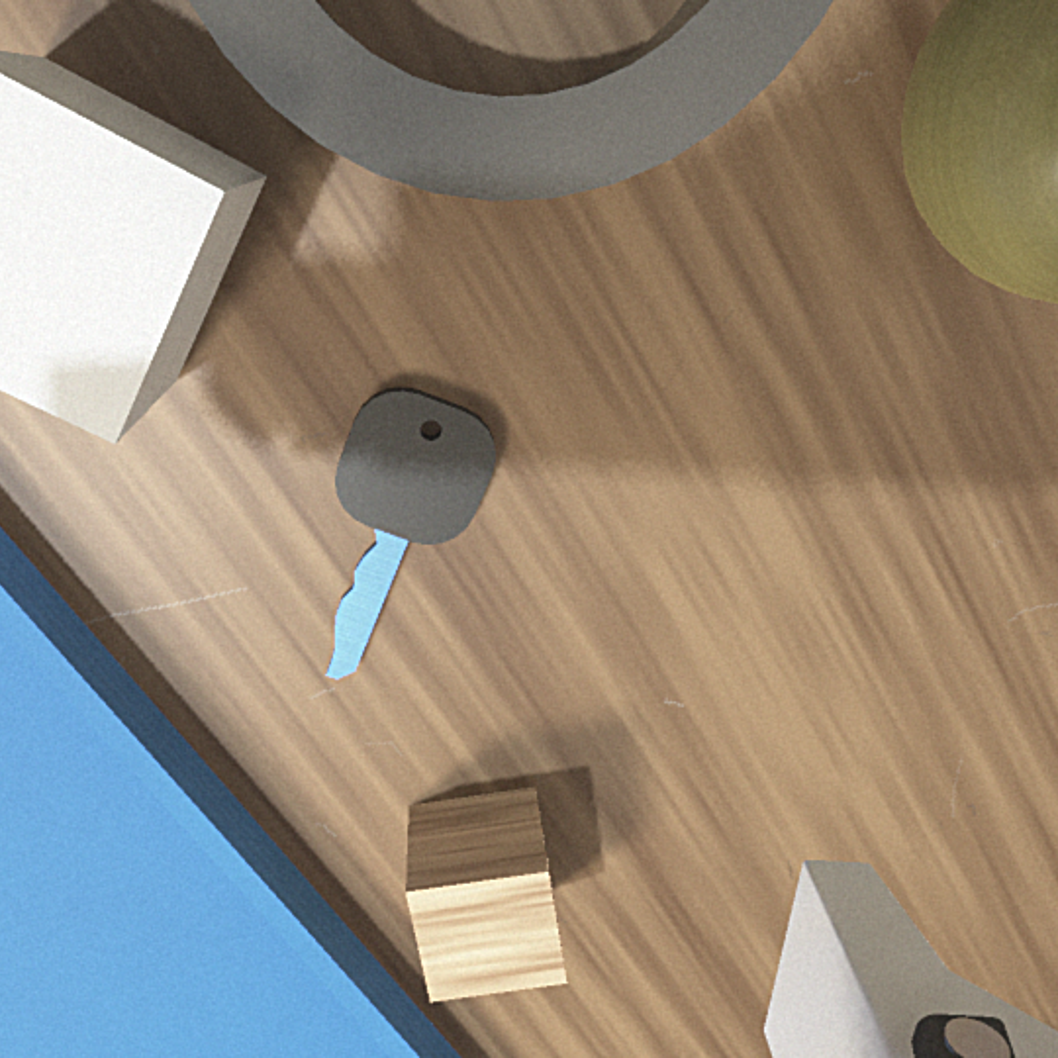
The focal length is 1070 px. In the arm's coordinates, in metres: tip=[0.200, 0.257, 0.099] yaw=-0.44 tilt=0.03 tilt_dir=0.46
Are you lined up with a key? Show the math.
Key: pixel (404, 494)
Going straight down, the gripper lands at: (366, 532)
Offset right in the picture ≈ 0.007 m
Offset up in the picture ≈ 0.010 m
Picture right, in the arm's axes = (cos(yaw), sin(yaw)) = (cos(-0.44), sin(-0.44)) = (0.905, -0.426)
Picture up, in the arm's axes = (-sin(yaw), cos(yaw)) = (0.426, 0.905)
Move = offset right × picture right + offset up × picture up = 0.007 × (0.905, -0.426) + 0.010 × (0.426, 0.905) = (0.011, 0.006) m
Target = tip + move = (0.200, 0.257) + (0.011, 0.006) = (0.211, 0.263) m
Length of the move = √(0.011² + 0.006²) = 0.013 m
Lined up (within 0.02 m)? 0.013 < 0.02, so yes
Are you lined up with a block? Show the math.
Block: pixel (51, 238)
Going straight down, the gripper lands at: (366, 532)
Offset right in the picture ≈ -0.044 m
Offset up in the picture ≈ 0.058 m
Picture right, in the arm's axes = (cos(yaw), sin(yaw)) = (cos(-0.44), sin(-0.44)) = (0.905, -0.426)
Picture up, in the arm's axes = (-sin(yaw), cos(yaw)) = (0.426, 0.905)
Move = offset right × picture right + offset up × picture up = -0.044 × (0.905, -0.426) + 0.058 × (0.426, 0.905) = (-0.015, 0.071) m
Target = tip + move = (0.200, 0.257) + (-0.015, 0.071) = (0.185, 0.328) m
Length of the move = √((-0.015)² + 0.071²) = 0.073 m
Lined up (within 0.02 m)? 0.073 ≥ 0.02, so no
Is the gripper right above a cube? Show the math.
Cube: pixel (482, 896)
Going straight down, the gripper lands at: (366, 532)
Offset right in the picture ≈ 0.026 m
Offset up in the picture ≈ -0.063 m
Picture right, in the arm's axes = (cos(yaw), sin(yaw)) = (cos(-0.44), sin(-0.44)) = (0.905, -0.426)
Picture up, in the arm's axes = (-sin(yaw), cos(yaw)) = (0.426, 0.905)
Move = offset right × picture right + offset up × picture up = 0.026 × (0.905, -0.426) + (-0.063) × (0.426, 0.905) = (-0.003, -0.068) m
Target = tip + move = (0.200, 0.257) + (-0.003, -0.068) = (0.197, 0.189) m
Length of the move = √((-0.003)² + (-0.068)²) = 0.068 m
Lined up (within 0.02 m)? 0.068 ≥ 0.02, so no
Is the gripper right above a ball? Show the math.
Ball: pixel (1033, 145)
Going straight down, the gripper lands at: (366, 532)
Offset right in the picture ≈ 0.087 m
Offset up in the picture ≈ 0.078 m
Picture right, in the arm's axes = (cos(yaw), sin(yaw)) = (cos(-0.44), sin(-0.44)) = (0.905, -0.426)
Picture up, in the arm's axes = (-sin(yaw), cos(yaw)) = (0.426, 0.905)
Move = offset right × picture right + offset up × picture up = 0.087 × (0.905, -0.426) + 0.078 × (0.426, 0.905) = (0.112, 0.034) m
Target = tip + move = (0.200, 0.257) + (0.112, 0.034) = (0.312, 0.291) m
Length of the move = √(0.112² + 0.034²) = 0.117 m
Lined up (within 0.02 m)? 0.117 ≥ 0.02, so no
